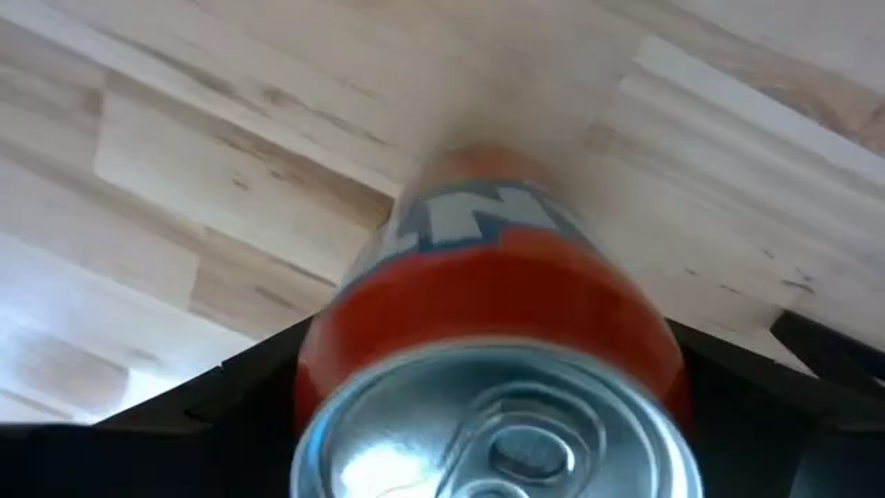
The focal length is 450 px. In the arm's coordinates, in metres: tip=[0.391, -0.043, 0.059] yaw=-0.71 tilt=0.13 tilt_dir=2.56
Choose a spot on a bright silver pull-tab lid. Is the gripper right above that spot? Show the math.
Bright silver pull-tab lid: at (490, 421)
Spot straight below the gripper: (486, 331)
Error right in the picture ~ 0.001 m
Error up in the picture ~ 0.009 m (as if seen from straight overhead; perspective puts the point's pixel below the landing spot)
Picture right, in the arm's axes = (cos(yaw), sin(yaw)) = (cos(-0.71), sin(-0.71)) = (0.758, -0.652)
Picture up, in the arm's axes = (-sin(yaw), cos(yaw)) = (0.652, 0.758)
Move = error right * picture right + error up * picture up = 0.001 * (0.758, -0.652) + 0.009 * (0.652, 0.758) = (0.007, 0.006) m
New position = tip + move = (0.391, -0.043) + (0.007, 0.006) = (0.398, -0.037) m
Length of the move = sqrt(0.007**2 + 0.006**2) = 0.009 m
Lined up (within 0.02 m)? 0.009 < 0.02, so yes
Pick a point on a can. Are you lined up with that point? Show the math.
Can: at (490, 381)
Spot straight below the gripper: (486, 331)
Error right in the picture ~ 0.001 m
Error up in the picture ~ 0.017 m (as if seen from straight overhead; perspective puts the point's pixel below the landing spot)
Picture right, in the arm's axes = (cos(yaw), sin(yaw)) = (cos(-0.71), sin(-0.71)) = (0.758, -0.652)
Picture up, in the arm's axes = (-sin(yaw), cos(yaw)) = (0.652, 0.758)
Move = error right * picture right + error up * picture up = 0.001 * (0.758, -0.652) + 0.017 * (0.652, 0.758) = (0.012, 0.012) m
New position = tip + move = (0.391, -0.043) + (0.012, 0.012) = (0.403, -0.031) m
Length of the move = sqrt(0.012**2 + 0.012**2) = 0.017 m
Lined up (within 0.02 m)? 0.017 < 0.02, so yes
